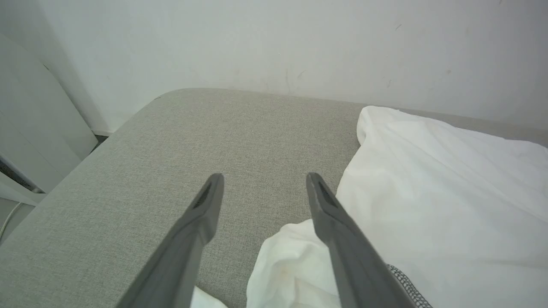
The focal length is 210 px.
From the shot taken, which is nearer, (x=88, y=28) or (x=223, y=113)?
(x=223, y=113)

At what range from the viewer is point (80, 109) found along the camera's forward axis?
2.646 ft

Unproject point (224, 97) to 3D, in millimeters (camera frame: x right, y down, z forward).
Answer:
(-100, -109, 440)

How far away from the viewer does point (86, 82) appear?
0.71 meters

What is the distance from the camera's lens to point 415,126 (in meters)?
0.27

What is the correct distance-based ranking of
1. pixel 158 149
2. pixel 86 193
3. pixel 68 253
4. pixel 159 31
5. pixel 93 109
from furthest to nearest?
pixel 93 109, pixel 159 31, pixel 158 149, pixel 86 193, pixel 68 253

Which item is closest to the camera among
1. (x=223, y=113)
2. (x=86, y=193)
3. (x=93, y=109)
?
(x=86, y=193)

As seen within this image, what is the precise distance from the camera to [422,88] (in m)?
0.52

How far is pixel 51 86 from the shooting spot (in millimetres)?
653

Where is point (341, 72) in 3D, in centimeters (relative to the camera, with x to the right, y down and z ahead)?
(17.7, -19.8, 53.8)

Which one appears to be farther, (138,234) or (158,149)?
(158,149)

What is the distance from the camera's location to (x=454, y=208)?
206 mm

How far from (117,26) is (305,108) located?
0.57 m

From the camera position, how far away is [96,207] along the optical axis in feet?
0.80

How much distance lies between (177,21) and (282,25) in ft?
0.88

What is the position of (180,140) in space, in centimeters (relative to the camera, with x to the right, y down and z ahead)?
(-14.3, -1.4, 32.6)

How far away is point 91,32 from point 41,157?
41.2 centimetres

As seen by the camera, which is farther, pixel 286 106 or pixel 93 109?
pixel 93 109

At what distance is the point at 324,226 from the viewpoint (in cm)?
7.7

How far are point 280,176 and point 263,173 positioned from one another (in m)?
0.02

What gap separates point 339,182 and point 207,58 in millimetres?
508

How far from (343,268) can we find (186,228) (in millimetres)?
51

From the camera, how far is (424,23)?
43.2cm
